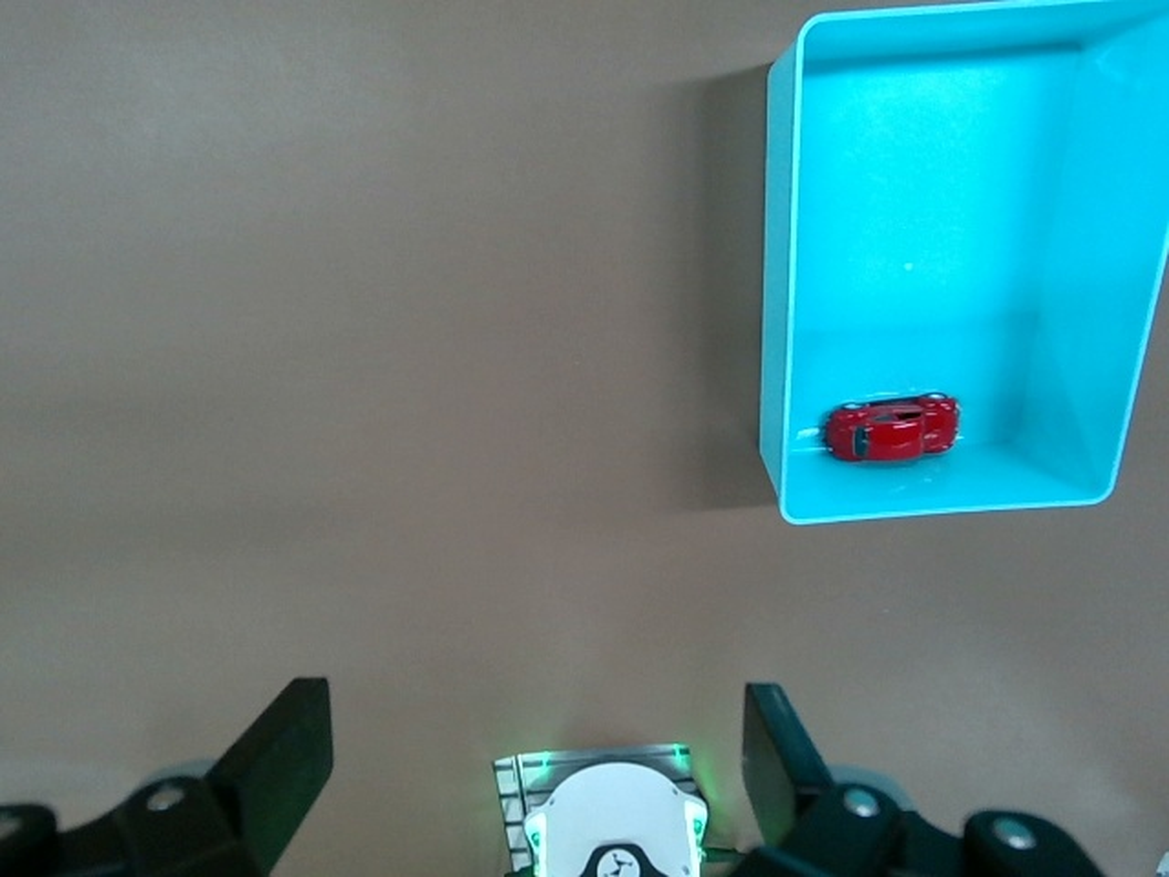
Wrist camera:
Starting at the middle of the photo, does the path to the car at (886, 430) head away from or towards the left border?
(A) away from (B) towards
A

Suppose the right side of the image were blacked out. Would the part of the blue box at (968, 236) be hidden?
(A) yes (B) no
A

